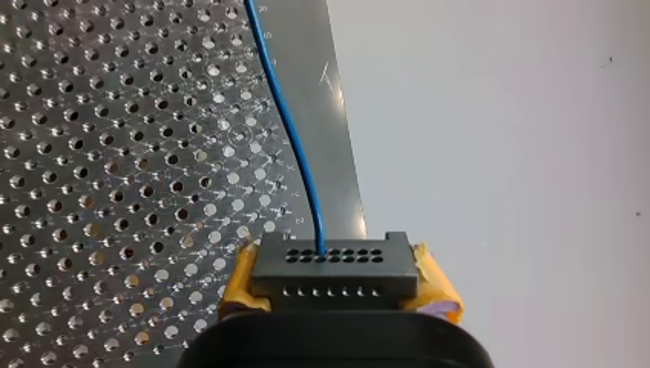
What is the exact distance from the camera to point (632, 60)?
421mm

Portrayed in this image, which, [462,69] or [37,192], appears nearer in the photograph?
[37,192]

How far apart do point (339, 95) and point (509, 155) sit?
16.0 cm

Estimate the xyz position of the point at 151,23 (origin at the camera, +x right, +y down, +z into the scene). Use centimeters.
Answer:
(-12.5, -12.3, 32.8)

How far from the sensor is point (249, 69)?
0.340 meters

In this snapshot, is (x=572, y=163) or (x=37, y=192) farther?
(x=572, y=163)

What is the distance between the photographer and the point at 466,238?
0.392 m

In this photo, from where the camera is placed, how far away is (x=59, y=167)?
31.5 centimetres

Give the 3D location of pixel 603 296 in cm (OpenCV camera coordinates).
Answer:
(24.9, 9.0, 41.8)

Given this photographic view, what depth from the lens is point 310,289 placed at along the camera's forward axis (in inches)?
4.61

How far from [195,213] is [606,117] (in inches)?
14.36

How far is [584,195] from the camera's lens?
413mm

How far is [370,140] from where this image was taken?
37.1cm

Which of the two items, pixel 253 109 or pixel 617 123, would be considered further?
pixel 617 123

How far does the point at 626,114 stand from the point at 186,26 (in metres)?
0.386

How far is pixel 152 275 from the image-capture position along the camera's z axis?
32.4 cm

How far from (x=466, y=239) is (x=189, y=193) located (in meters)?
0.229
